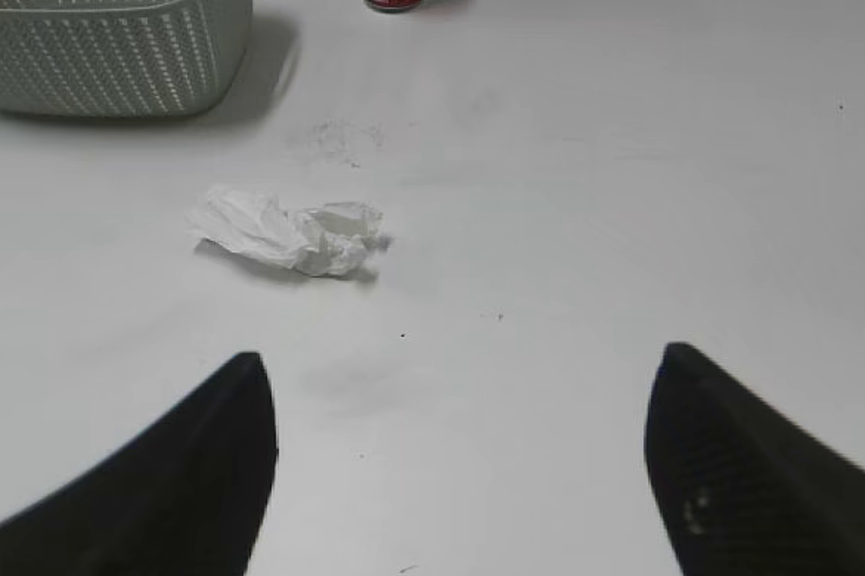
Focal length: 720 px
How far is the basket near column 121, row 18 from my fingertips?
About 14.9 inches.
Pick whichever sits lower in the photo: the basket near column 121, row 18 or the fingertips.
The fingertips.
